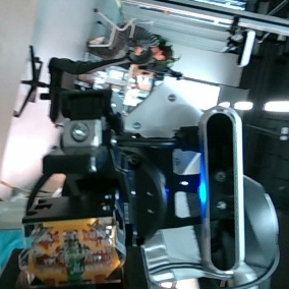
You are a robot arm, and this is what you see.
Operator: In the real world, how wide is the switch at [70, 250] in millimeters? Tell me briefly.
Robot: 21 millimeters, roughly.
Operator: Estimate the actual length of the switch at [70, 250]. (Unit: millimeters) Tell me briefly.
Robot: close to 31 millimeters
